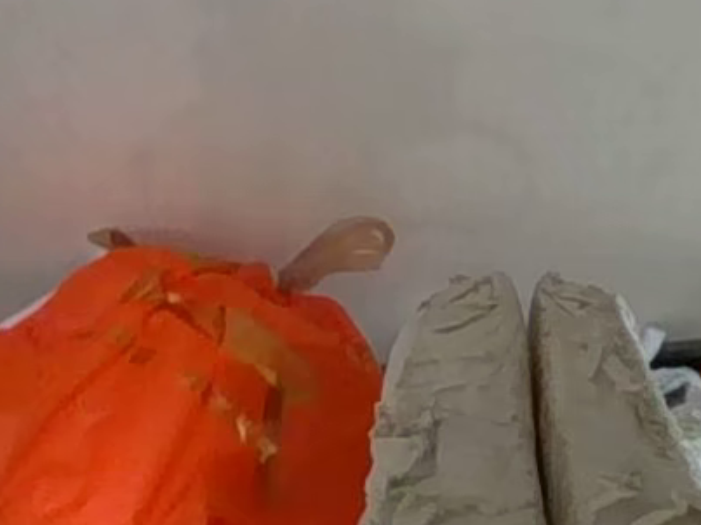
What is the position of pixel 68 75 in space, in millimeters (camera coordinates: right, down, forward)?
(-133, -88, 558)

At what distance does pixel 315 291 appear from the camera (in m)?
0.733

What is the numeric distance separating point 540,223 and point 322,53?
0.198 m

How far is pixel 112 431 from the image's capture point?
1.822 ft

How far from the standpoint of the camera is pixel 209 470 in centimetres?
55.9

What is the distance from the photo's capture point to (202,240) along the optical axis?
681 millimetres

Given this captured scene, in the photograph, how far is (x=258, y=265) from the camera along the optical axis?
650 mm

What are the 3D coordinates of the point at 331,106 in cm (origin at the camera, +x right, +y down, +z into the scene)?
(-0.9, -7.8, 58.4)

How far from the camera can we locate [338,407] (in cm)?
60.3

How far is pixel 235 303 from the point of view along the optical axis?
1.976ft

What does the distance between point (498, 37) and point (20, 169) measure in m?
0.262

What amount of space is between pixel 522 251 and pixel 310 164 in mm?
164

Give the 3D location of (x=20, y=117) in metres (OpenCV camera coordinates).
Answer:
(-0.163, -0.071, 0.581)

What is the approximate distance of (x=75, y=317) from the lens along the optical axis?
59.6 cm

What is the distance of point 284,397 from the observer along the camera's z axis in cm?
58.9

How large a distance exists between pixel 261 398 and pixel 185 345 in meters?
0.048
